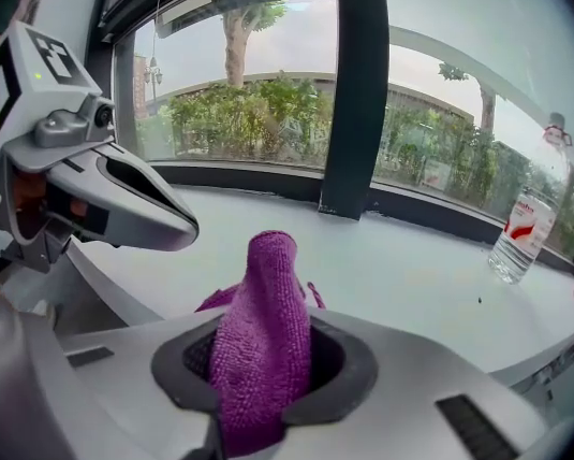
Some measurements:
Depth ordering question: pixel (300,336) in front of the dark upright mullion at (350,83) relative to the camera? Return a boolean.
true
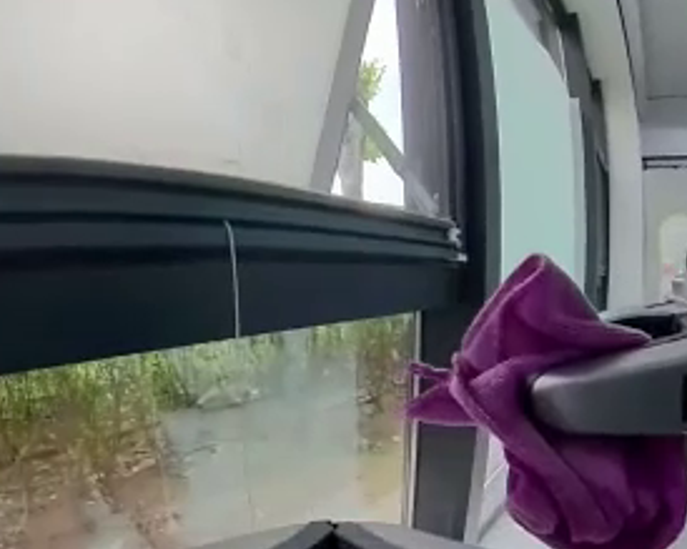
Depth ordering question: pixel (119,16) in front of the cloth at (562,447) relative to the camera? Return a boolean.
false
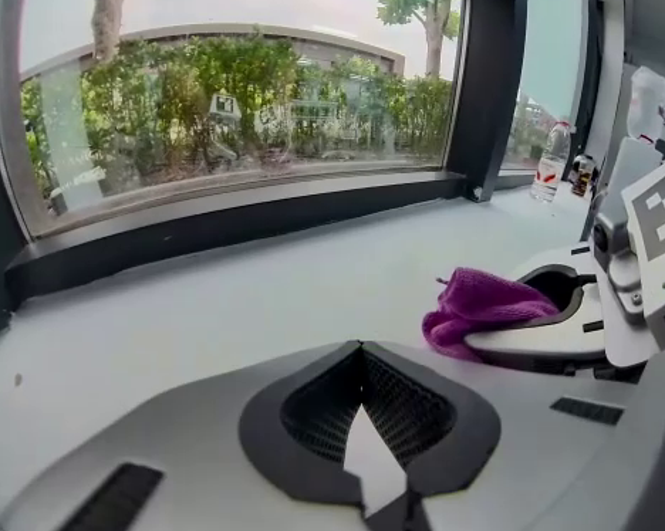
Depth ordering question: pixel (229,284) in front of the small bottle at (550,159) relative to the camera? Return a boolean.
true
